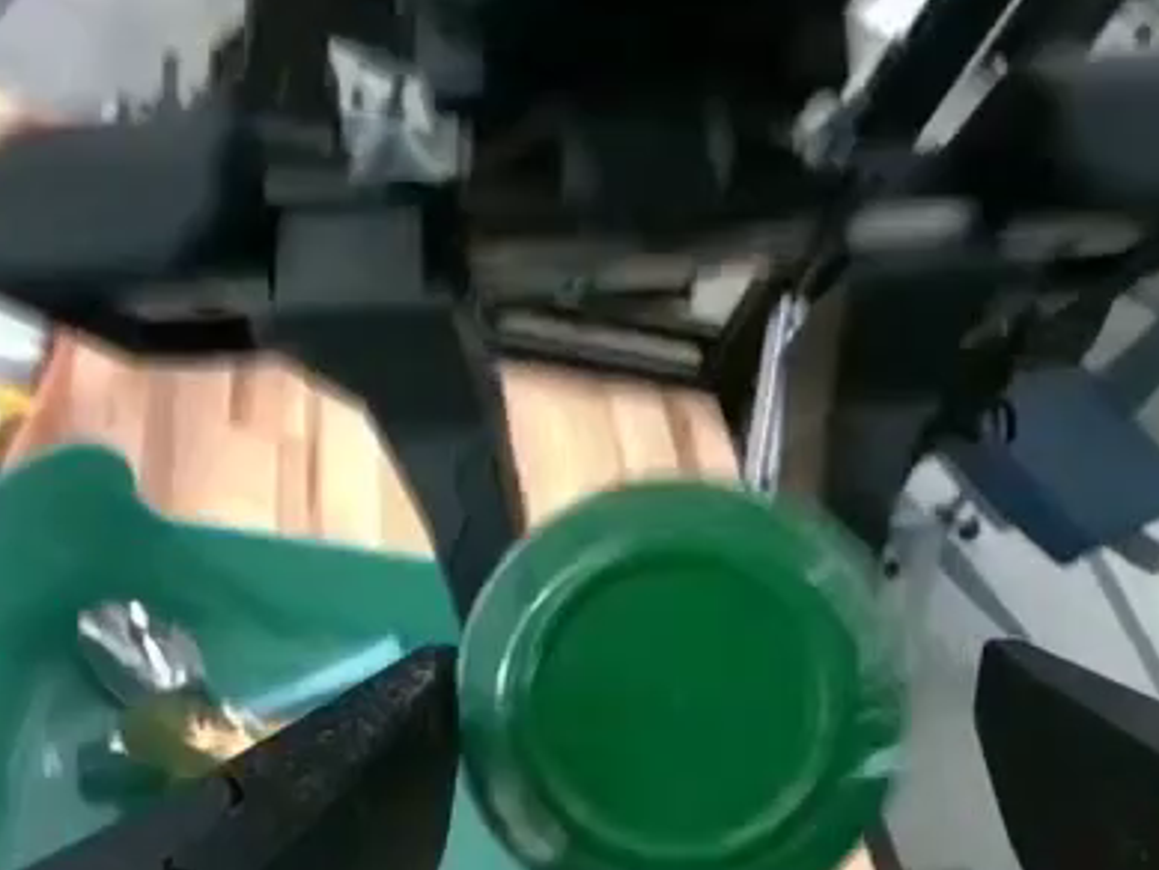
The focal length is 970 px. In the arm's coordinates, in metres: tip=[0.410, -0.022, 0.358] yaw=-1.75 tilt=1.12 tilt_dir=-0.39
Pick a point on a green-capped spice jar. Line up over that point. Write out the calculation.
Green-capped spice jar: pixel (680, 668)
Spot straight below the gripper: (723, 681)
Offset right in the image ≈ -0.012 m
Offset up in the image ≈ -0.009 m
Image right, in the arm's axes = (cos(yaw), sin(yaw)) = (cos(-1.75), sin(-1.75)) = (-0.178, -0.984)
Image up, in the arm's axes = (-sin(yaw), cos(yaw)) = (0.984, -0.178)
Move = offset right × image right + offset up × image up = -0.012 × (-0.178, -0.984) + (-0.009) × (0.984, -0.178) = (-0.007, 0.013) m
Goal = tip + move = (0.410, -0.022) + (-0.007, 0.013) = (0.403, -0.009) m
Length of the move = √((-0.007)² + 0.013²) = 0.015 m
Lined up before the move (within 0.02 m)? 0.015 < 0.02, so yes
